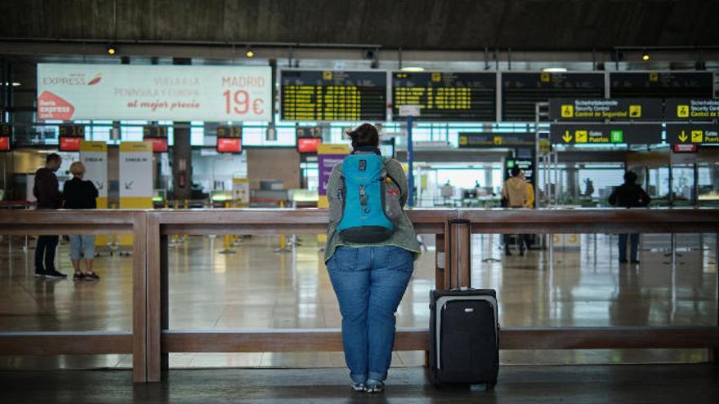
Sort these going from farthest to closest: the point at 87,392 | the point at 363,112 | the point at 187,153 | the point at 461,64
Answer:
the point at 187,153 > the point at 461,64 > the point at 363,112 > the point at 87,392

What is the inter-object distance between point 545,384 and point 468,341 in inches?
22.0

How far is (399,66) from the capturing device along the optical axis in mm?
12602

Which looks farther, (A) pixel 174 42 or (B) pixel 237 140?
(B) pixel 237 140

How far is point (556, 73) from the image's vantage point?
11.8 meters

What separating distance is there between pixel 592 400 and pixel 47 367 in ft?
10.4

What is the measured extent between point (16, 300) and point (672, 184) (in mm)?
12981

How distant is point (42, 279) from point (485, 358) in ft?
24.5

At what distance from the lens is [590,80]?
38.8 feet

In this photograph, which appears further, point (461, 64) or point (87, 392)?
point (461, 64)

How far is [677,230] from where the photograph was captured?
15.9 feet

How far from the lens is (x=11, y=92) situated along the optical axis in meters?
23.4

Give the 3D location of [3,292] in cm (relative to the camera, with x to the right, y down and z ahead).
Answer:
(-393, 100, 862)

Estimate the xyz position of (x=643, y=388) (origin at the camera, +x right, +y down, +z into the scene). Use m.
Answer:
(1.53, 1.00, 4.21)

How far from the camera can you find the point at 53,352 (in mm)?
4484

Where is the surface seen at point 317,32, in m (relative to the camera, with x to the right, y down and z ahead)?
(-0.65, -2.63, 12.11)

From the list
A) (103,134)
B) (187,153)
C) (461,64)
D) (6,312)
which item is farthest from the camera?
(103,134)

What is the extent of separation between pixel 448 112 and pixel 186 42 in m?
4.17

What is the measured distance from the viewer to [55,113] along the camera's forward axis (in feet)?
36.6

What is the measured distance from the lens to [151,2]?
1174 centimetres

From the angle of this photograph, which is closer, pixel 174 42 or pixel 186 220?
pixel 186 220

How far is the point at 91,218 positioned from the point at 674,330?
139 inches

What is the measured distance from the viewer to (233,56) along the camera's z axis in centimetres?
1224
